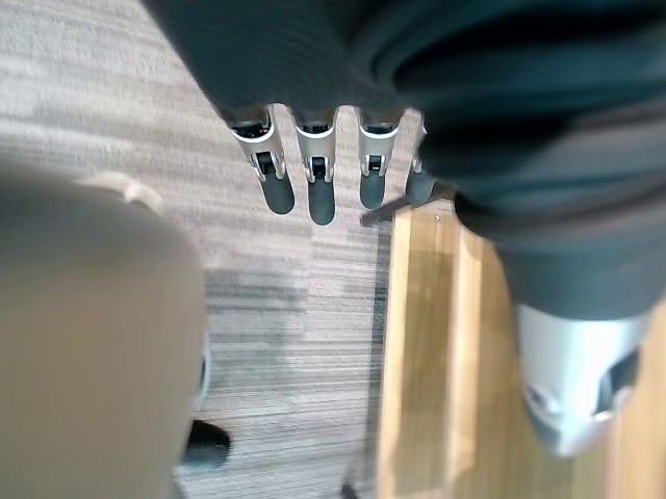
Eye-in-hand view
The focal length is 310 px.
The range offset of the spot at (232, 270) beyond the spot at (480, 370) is 181 mm.
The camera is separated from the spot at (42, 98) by 455 mm.
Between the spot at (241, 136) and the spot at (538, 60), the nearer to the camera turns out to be the spot at (538, 60).
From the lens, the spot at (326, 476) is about 584 mm away.
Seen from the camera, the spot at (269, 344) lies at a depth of 552 mm.
